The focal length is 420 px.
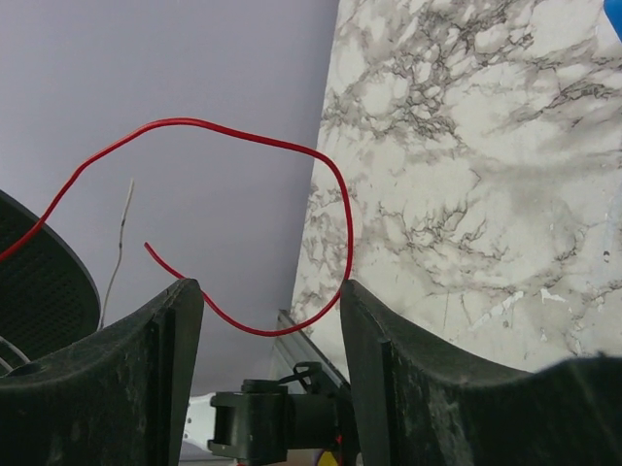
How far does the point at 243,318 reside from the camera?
76.7 cm

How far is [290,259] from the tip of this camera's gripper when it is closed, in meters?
0.631

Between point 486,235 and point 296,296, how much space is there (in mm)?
430

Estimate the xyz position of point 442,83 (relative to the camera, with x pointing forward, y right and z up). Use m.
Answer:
(0.409, 0.124, 0.142)

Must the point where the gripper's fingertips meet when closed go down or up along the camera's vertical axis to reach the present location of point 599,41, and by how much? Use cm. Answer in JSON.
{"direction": "up", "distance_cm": 13.7}

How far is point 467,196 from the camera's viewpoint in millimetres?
358

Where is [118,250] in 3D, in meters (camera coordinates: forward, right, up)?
(0.683, -0.322, -0.030)

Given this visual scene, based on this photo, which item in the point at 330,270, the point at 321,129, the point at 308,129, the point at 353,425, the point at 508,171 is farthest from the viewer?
the point at 308,129

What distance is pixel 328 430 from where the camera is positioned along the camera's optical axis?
490mm

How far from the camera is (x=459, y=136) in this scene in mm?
378

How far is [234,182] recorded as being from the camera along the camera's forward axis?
729 millimetres

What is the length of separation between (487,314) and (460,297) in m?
0.033

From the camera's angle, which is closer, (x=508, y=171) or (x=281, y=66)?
(x=508, y=171)

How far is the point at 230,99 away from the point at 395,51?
0.314 m

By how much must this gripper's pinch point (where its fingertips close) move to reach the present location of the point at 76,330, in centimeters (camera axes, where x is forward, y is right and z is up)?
(5.2, -10.1, -2.9)

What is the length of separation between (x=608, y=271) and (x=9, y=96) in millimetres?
755

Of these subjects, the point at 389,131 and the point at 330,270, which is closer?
the point at 389,131

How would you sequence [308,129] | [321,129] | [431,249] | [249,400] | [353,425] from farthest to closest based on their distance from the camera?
[308,129], [321,129], [353,425], [249,400], [431,249]

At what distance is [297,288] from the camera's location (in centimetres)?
71.6

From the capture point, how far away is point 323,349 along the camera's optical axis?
596 millimetres

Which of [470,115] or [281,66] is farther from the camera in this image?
[281,66]

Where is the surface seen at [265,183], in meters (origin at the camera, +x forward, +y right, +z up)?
(0.746, -0.081, 0.089)

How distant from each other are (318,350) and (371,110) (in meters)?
0.341

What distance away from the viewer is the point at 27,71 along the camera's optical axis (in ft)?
1.995

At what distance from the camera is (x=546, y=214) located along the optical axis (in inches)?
11.29

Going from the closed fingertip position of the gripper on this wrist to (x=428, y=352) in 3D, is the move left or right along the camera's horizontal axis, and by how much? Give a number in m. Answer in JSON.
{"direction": "right", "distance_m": 0.037}

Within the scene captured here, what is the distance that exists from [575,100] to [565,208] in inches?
2.73
